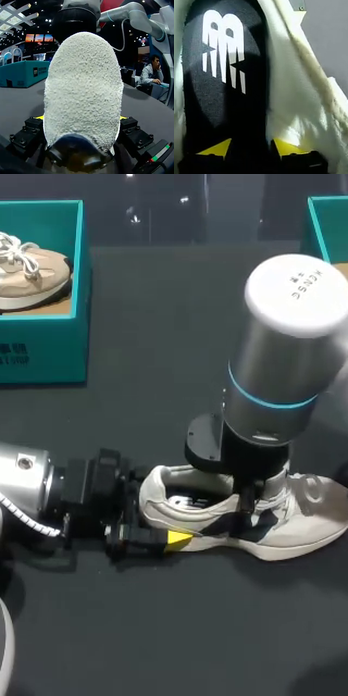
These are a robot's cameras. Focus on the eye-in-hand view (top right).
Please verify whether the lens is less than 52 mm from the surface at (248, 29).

no

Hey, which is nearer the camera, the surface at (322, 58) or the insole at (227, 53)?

insole at (227, 53)

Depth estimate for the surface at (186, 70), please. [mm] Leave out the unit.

101

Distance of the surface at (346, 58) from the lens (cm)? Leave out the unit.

15.2

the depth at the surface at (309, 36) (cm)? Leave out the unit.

15.0

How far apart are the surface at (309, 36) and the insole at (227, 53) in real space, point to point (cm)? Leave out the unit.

9.1

